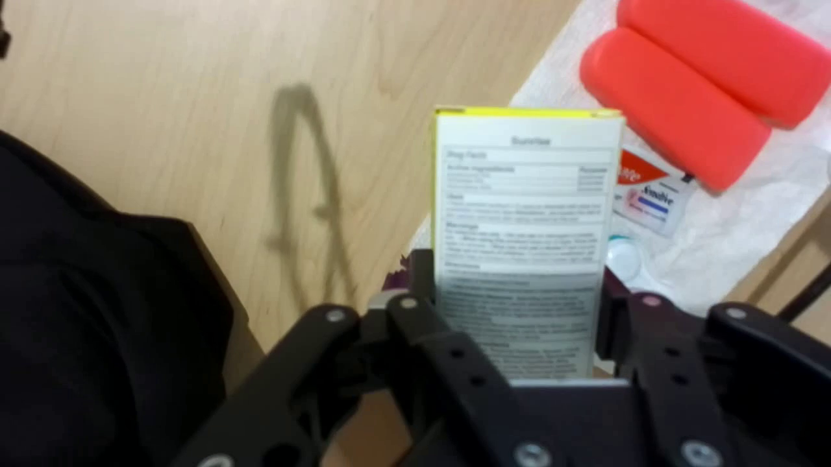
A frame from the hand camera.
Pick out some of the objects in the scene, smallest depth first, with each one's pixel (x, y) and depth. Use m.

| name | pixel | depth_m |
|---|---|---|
| black fabric bag | [115, 326] | 0.207 |
| white toothpaste tube | [654, 194] | 0.270 |
| white paper towel | [719, 239] | 0.278 |

